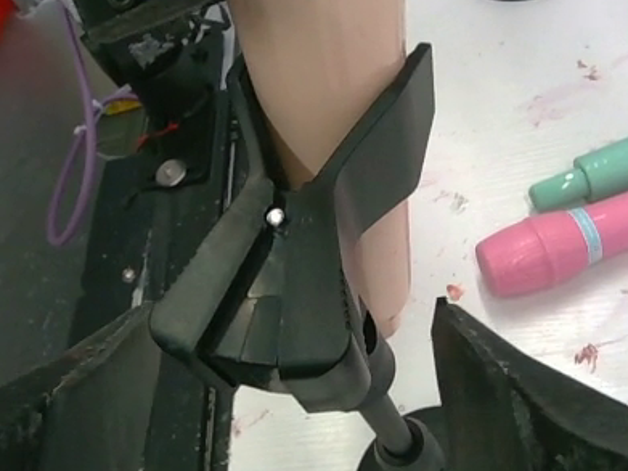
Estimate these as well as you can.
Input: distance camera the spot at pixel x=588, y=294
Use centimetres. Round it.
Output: 40 centimetres.
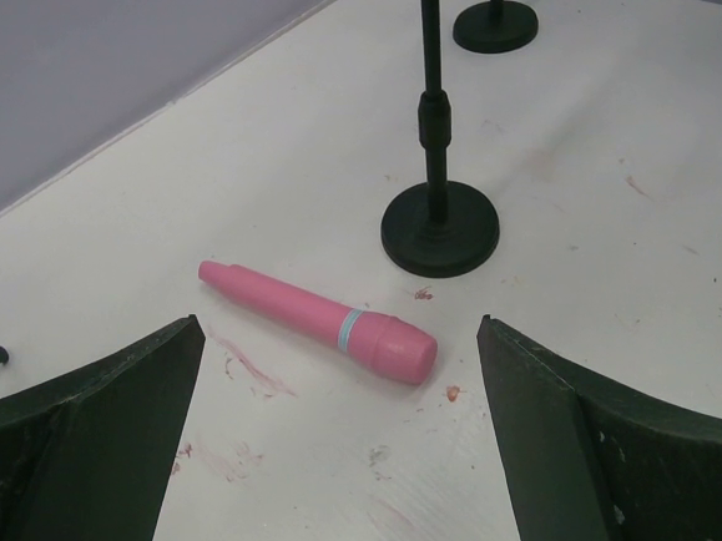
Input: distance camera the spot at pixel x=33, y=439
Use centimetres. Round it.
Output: 7 centimetres.
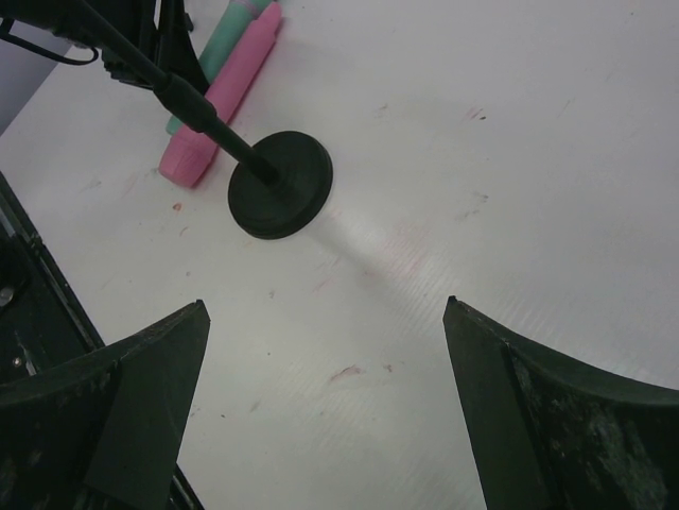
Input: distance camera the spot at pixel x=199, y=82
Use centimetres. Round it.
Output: 45 centimetres.
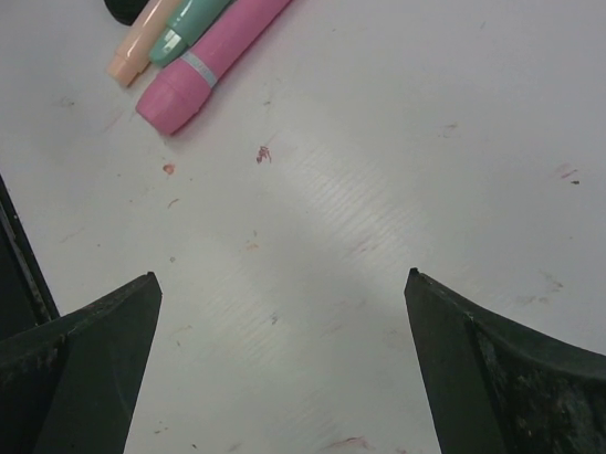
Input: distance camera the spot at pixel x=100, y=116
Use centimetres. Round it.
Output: 44 centimetres.
